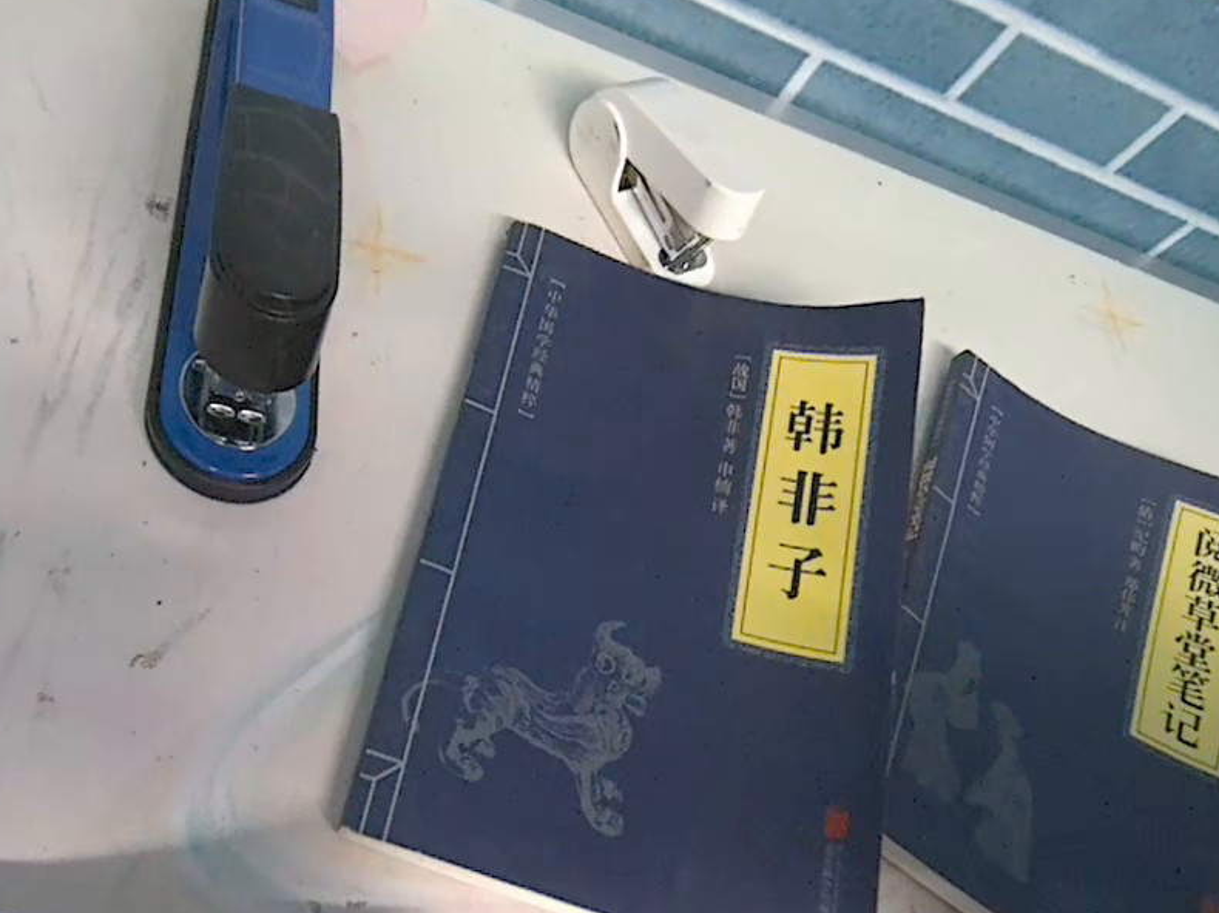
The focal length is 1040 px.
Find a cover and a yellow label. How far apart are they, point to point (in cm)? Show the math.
Cover: at (641, 653), depth ≈ 27.0 cm
Yellow label: at (815, 409), depth ≈ 30.1 cm
Difference in the image plane ≈ 8.4 cm
Depth difference = 30.1 − 27.0 = 3.1 cm
Straight-line distance = √(difference in the image plane² + depth difference²) = √(8.4² + 3.1²) = 9.0 cm
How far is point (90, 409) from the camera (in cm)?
25.1
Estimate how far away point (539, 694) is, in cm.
25.8
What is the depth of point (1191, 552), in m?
0.350
